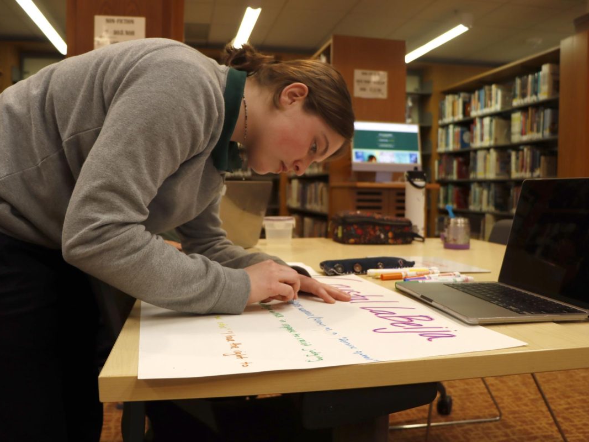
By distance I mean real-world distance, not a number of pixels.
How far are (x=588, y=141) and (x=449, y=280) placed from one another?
346 cm

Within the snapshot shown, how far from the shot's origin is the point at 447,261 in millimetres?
1387

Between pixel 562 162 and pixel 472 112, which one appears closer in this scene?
pixel 562 162

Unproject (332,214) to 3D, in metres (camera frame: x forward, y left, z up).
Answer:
(3.23, -0.25, 0.05)

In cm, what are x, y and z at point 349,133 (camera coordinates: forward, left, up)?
(93, -10, 16)

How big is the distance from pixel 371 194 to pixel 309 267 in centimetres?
175

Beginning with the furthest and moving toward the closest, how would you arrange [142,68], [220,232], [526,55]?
[526,55]
[220,232]
[142,68]

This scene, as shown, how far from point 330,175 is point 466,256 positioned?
5.68 feet

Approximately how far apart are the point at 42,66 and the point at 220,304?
6778 millimetres

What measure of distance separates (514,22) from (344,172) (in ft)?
12.7

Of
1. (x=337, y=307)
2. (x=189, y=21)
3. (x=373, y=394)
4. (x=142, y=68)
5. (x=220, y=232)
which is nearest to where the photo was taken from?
(x=373, y=394)

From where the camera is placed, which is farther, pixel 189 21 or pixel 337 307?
pixel 189 21

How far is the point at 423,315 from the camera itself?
2.49ft

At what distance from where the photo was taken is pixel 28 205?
0.77 m

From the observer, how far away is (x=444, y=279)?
1.04m

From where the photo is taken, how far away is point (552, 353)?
1.94 ft

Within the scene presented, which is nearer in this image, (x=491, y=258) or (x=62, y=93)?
(x=62, y=93)

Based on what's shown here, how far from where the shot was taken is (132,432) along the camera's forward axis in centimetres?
59

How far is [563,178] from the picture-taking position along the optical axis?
2.84 feet

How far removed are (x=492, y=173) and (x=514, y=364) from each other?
5.21 m

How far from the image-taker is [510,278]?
95 cm

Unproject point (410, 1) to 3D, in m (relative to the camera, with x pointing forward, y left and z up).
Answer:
(5.16, -1.21, 2.28)

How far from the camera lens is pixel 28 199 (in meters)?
0.77
